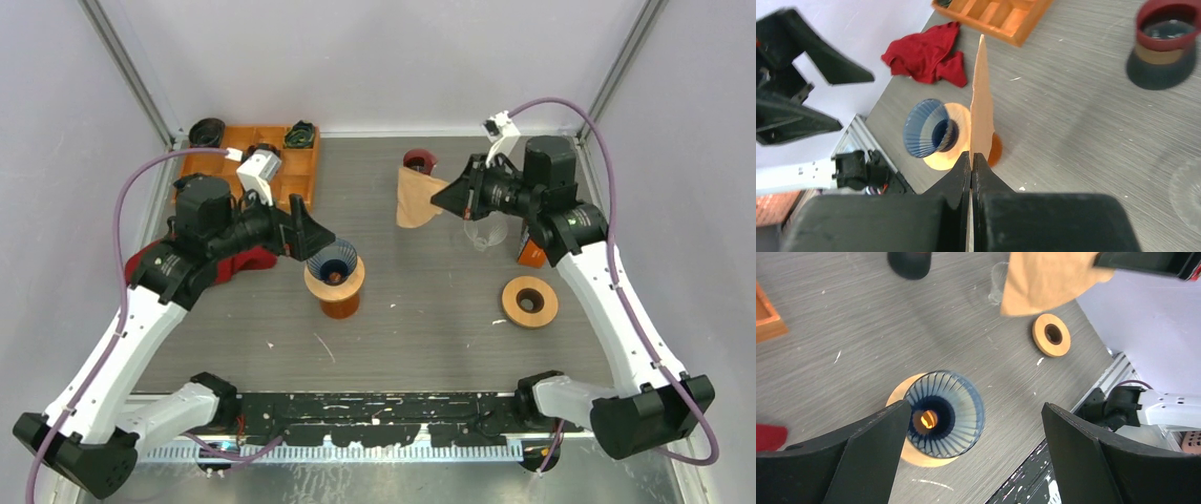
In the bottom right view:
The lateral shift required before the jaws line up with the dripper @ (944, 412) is 4.3 cm to the left.
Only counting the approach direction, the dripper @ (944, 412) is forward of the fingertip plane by 8.2 cm.
